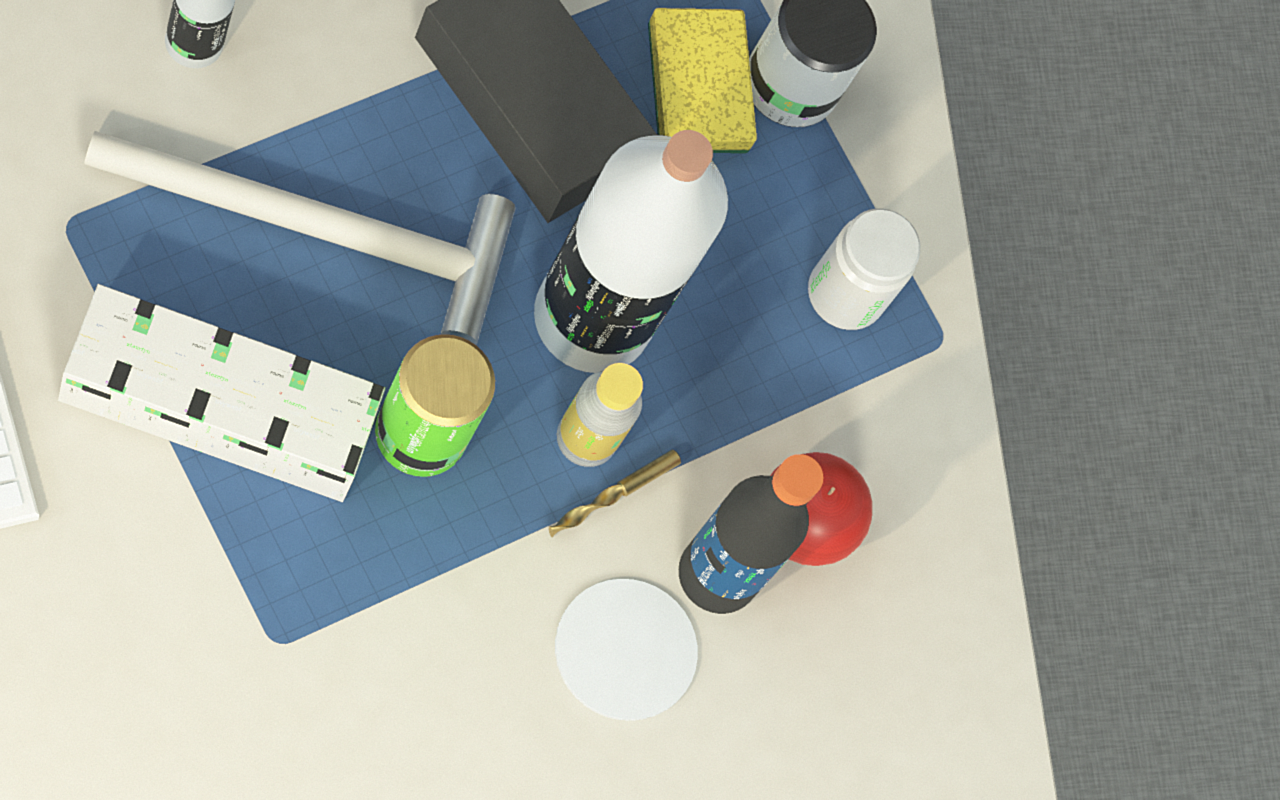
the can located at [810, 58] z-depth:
2.61 meters
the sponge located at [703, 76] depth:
2.68 meters
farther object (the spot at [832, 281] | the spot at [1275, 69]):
The spot at [1275, 69]
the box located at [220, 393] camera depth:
2.49 meters
